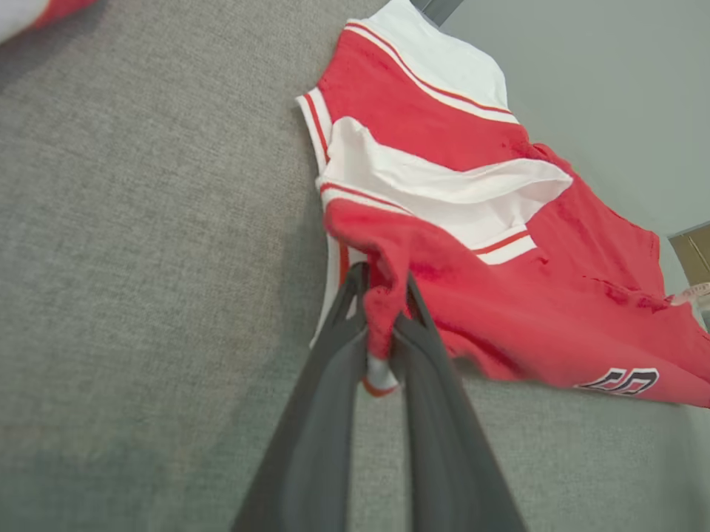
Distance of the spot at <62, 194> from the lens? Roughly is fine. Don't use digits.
Eleven centimetres
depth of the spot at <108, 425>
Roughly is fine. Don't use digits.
Ten centimetres
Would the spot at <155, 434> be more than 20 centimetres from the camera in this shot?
No
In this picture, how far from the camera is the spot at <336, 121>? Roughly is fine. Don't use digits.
Seventeen centimetres
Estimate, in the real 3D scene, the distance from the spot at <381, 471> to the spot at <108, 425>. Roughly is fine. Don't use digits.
Ten centimetres
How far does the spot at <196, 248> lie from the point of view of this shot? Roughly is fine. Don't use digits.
Thirteen centimetres
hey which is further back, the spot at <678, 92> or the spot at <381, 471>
The spot at <678, 92>
